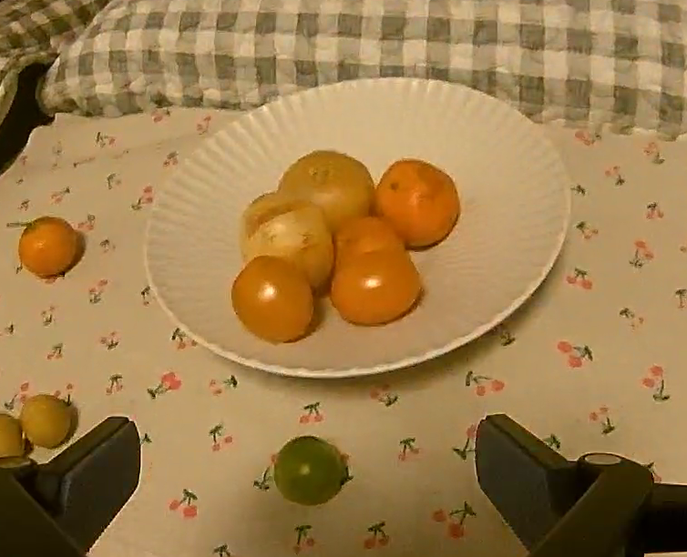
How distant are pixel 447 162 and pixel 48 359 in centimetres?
20.9

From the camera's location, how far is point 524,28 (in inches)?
13.56

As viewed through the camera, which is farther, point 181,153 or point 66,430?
point 181,153

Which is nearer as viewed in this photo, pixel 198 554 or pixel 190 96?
pixel 198 554

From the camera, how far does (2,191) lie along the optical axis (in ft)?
1.294

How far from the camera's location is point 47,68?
1.473 ft

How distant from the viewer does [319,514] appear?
0.751ft

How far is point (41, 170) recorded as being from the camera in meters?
0.404

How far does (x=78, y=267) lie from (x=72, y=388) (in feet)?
0.258

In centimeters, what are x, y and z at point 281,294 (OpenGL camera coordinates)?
(-2.2, -0.6, -24.0)

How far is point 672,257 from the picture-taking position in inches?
11.12

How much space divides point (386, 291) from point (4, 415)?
16.7 centimetres

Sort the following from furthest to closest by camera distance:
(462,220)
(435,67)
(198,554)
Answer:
(435,67), (462,220), (198,554)

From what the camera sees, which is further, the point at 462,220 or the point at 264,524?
the point at 462,220

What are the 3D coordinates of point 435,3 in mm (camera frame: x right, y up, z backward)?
(53, 156, -362)

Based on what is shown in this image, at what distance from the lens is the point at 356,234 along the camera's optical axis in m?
0.272

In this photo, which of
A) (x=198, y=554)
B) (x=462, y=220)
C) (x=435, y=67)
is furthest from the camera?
(x=435, y=67)

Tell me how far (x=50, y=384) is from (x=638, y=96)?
32.8cm

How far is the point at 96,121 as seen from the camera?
0.425 metres

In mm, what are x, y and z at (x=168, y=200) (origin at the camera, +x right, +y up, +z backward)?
(-80, 36, -304)

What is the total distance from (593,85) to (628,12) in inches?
2.01

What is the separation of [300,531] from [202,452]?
53 mm

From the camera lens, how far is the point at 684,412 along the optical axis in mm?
233
